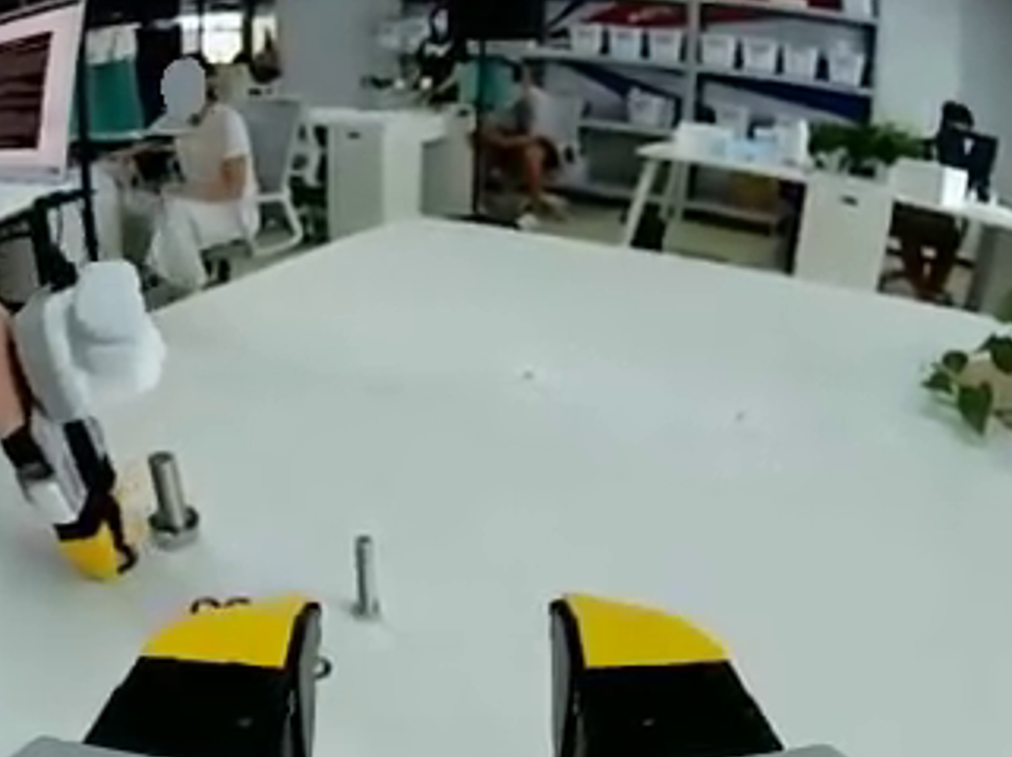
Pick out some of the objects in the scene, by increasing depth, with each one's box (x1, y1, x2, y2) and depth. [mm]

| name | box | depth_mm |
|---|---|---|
| silver metal bolt | [353, 533, 381, 618] | 365 |
| silver metal bolt | [148, 451, 199, 549] | 416 |
| green potted plant | [810, 120, 930, 177] | 2794 |
| white office chair | [240, 98, 306, 255] | 2895 |
| white desk | [309, 107, 473, 240] | 3671 |
| white storage bin | [826, 47, 867, 85] | 4100 |
| white storage bin | [741, 35, 782, 76] | 4467 |
| white storage bin | [700, 32, 738, 69] | 4633 |
| white storage bin | [627, 88, 675, 129] | 5083 |

